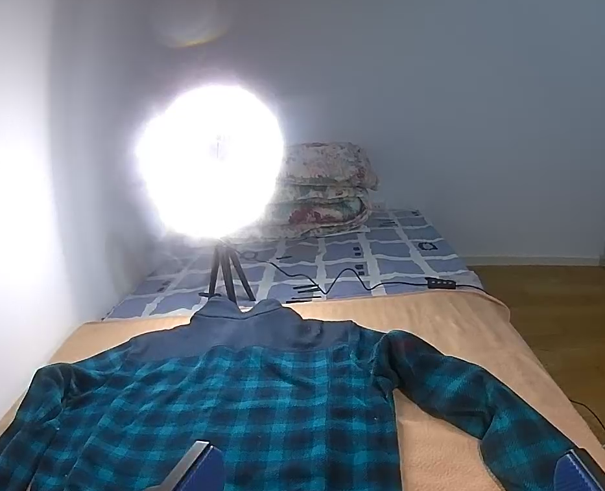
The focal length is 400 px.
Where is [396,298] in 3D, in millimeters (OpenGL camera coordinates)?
(213, -121, -884)

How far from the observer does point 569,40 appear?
144.5 centimetres

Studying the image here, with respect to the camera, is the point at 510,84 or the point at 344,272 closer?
the point at 344,272

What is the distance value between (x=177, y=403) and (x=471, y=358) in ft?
1.62

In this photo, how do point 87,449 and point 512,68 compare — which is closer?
point 87,449

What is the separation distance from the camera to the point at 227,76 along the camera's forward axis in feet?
5.37

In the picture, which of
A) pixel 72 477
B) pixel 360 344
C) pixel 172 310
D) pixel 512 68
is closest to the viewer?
pixel 72 477

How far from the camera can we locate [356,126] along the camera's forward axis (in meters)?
1.68

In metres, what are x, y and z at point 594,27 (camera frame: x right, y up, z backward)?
(1.345, 1.216, -1.393)

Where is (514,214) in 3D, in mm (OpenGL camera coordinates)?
(1015, 186, -1748)

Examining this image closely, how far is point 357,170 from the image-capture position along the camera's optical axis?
1472 millimetres

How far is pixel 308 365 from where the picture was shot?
0.63 metres

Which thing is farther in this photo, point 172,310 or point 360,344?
point 172,310

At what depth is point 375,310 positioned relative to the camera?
83.6 cm

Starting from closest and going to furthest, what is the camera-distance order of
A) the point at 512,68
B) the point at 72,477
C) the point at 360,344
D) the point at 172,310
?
the point at 72,477 → the point at 360,344 → the point at 172,310 → the point at 512,68

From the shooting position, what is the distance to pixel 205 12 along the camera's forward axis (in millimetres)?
1548

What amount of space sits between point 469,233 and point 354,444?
1.57 m

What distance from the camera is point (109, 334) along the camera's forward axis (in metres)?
0.85

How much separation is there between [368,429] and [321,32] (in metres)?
1.60

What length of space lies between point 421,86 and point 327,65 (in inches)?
16.19

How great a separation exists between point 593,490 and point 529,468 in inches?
14.59

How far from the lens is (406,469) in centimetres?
40.1

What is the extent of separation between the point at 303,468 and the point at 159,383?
321mm
